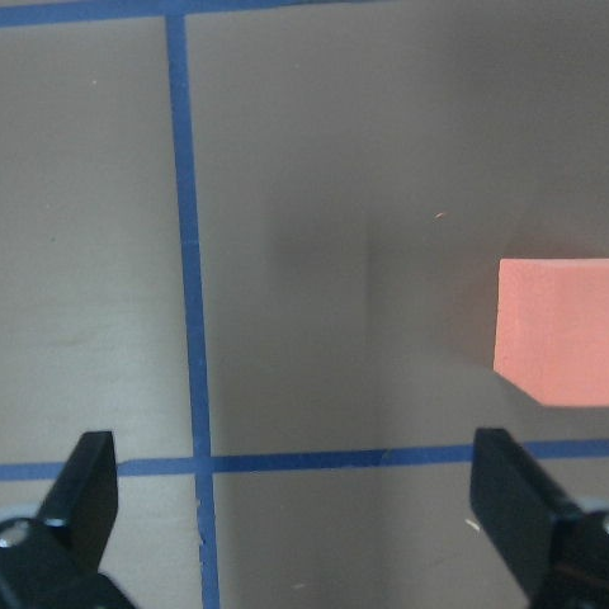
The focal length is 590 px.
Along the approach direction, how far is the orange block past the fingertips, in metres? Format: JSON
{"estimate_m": 0.102}
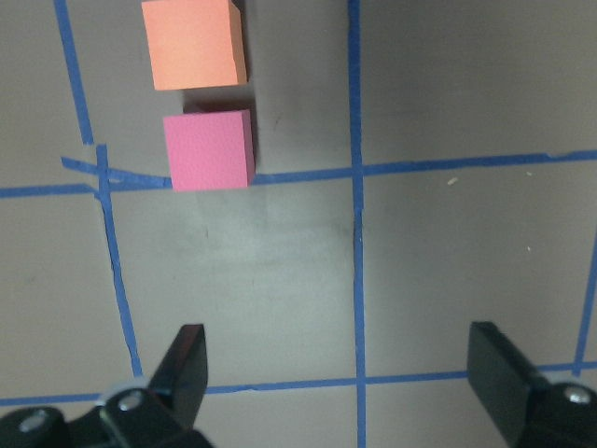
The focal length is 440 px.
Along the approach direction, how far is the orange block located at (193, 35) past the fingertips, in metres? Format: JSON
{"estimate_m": 0.185}
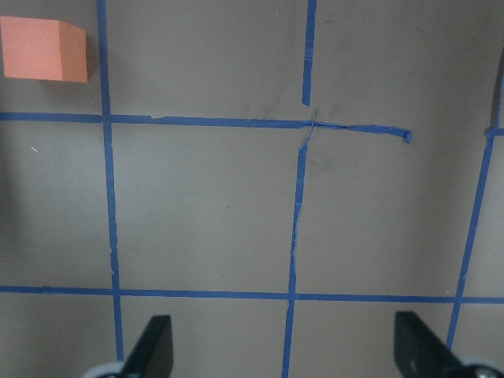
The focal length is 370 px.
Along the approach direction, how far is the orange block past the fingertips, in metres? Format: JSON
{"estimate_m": 0.230}
